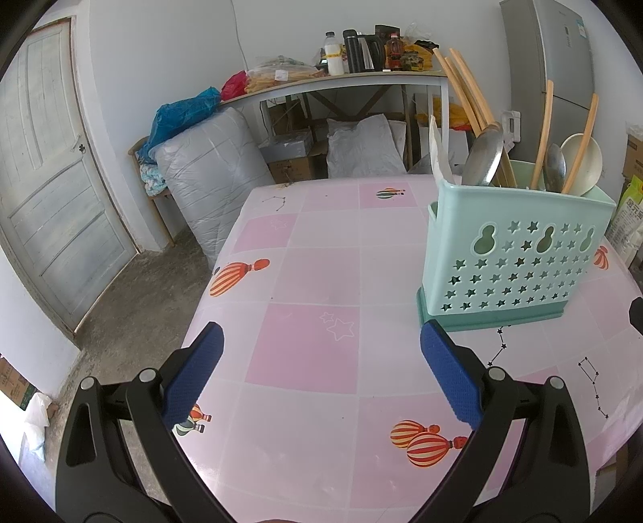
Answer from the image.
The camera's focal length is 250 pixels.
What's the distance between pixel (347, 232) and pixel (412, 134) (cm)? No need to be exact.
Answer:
157
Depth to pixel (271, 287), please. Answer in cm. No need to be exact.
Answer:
29
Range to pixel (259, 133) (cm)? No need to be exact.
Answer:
181
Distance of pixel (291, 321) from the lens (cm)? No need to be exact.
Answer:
25
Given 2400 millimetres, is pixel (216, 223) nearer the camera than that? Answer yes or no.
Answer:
yes
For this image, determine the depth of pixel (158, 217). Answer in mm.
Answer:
1274
